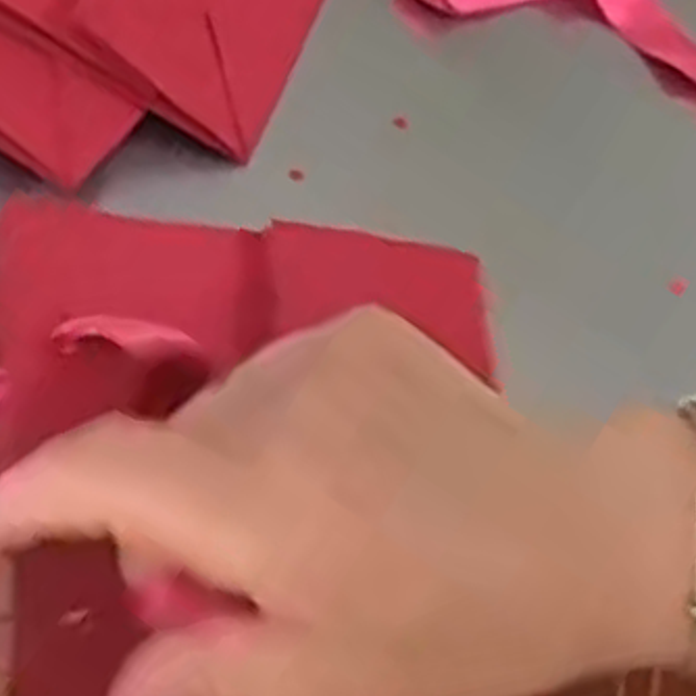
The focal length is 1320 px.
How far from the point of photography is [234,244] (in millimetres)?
342

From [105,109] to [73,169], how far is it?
0.021 metres

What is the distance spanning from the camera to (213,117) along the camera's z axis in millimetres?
406

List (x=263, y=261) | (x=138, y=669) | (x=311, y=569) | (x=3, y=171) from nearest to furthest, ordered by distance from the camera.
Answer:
1. (x=311, y=569)
2. (x=138, y=669)
3. (x=263, y=261)
4. (x=3, y=171)

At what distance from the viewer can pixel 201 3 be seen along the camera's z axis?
416 mm

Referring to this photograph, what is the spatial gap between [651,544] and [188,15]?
0.230 metres

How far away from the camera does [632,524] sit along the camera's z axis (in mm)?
268

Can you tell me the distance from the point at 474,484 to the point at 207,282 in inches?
4.24

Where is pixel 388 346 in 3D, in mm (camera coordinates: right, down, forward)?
(8, 0, 276)

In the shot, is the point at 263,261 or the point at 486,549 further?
the point at 263,261

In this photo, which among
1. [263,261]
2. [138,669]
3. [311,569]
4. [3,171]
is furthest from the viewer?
[3,171]

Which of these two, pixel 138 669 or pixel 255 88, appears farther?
pixel 255 88

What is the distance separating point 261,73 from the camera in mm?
420

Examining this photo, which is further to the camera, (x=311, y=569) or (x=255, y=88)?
(x=255, y=88)

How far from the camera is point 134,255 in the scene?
1.089 feet

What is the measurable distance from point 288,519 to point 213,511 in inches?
0.54

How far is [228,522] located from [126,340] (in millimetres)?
85

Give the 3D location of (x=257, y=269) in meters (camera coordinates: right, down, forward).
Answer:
(-0.024, -0.020, 0.341)

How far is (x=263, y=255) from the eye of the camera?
1.126 ft

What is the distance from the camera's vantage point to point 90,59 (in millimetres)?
392

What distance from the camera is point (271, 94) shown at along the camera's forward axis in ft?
1.378

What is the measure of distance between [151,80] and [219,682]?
7.76 inches

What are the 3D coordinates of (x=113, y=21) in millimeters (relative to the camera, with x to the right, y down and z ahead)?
(-71, -98, 396)
